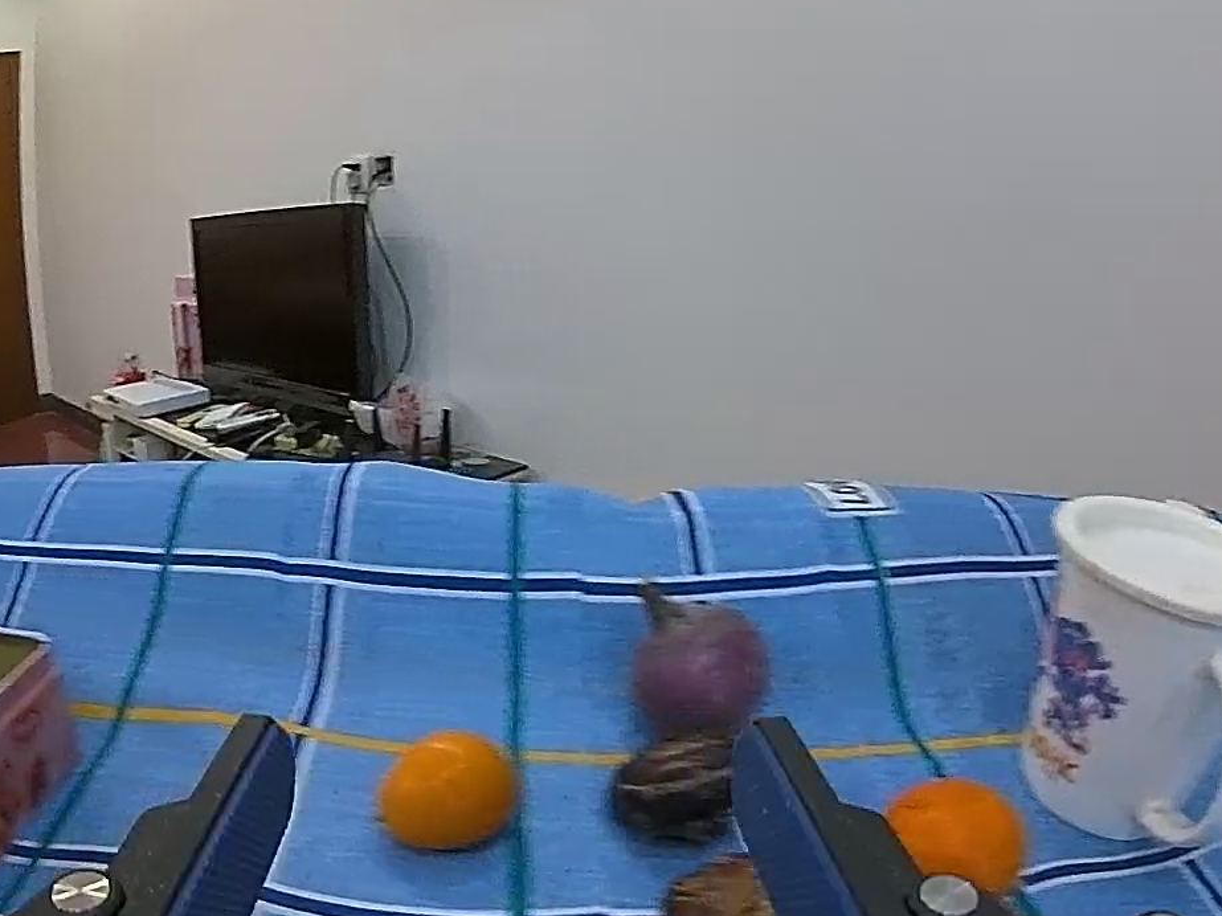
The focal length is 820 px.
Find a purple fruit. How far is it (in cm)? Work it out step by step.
Pixel: (701, 671)
Edge pixels: (635, 659), (768, 668)
Apparent span = sqrt((768 - 635)**2 + (668 - 659)**2) = 133 px
Actual span ~ 4.8 cm
Distance = focal length * actual span / apparent span = 820 * 4.8 / 133 = 29.6 cm
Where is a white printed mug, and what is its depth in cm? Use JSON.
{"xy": [1164, 612], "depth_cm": 18.4}
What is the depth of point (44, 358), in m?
3.865
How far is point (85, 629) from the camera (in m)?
0.325
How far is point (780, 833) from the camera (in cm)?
9.4
